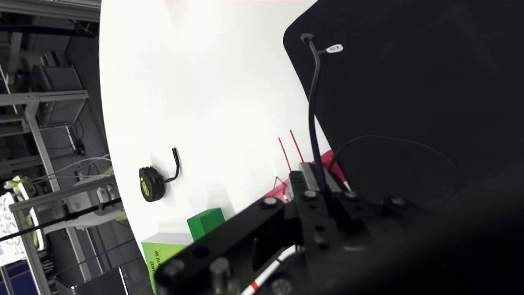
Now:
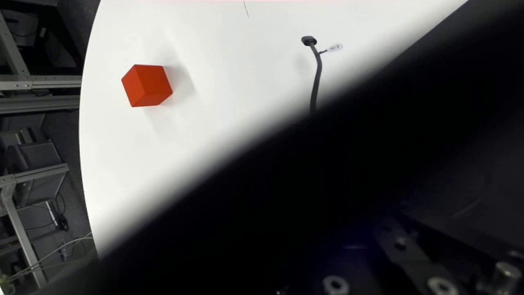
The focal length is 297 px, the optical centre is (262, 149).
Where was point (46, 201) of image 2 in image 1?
[65, 125]
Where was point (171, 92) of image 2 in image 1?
out of view
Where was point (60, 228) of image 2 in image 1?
[77, 152]
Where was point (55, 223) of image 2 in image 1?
[73, 147]
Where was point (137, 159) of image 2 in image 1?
[152, 51]
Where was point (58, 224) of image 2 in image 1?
[76, 148]
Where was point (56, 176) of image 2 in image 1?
[76, 101]
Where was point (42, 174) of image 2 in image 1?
[63, 97]
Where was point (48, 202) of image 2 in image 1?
[67, 127]
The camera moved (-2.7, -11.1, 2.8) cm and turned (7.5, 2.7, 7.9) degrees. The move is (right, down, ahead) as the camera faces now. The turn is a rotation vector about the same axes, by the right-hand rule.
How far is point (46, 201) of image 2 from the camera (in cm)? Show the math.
Match in image 1: (65, 125)
Lens distortion: small
Corrected for the turn = (65, 125) rotated by (-7.5, -2.7, -7.9) degrees = (45, 193)
Disparity in y = 193 - 201 = -8 px, too small to triangulate
Depth by eye ≈ 425.9 cm
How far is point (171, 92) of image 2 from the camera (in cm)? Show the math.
Match in image 1: out of view, so can't triangulate
Depth by eye ≈ 49.6 cm
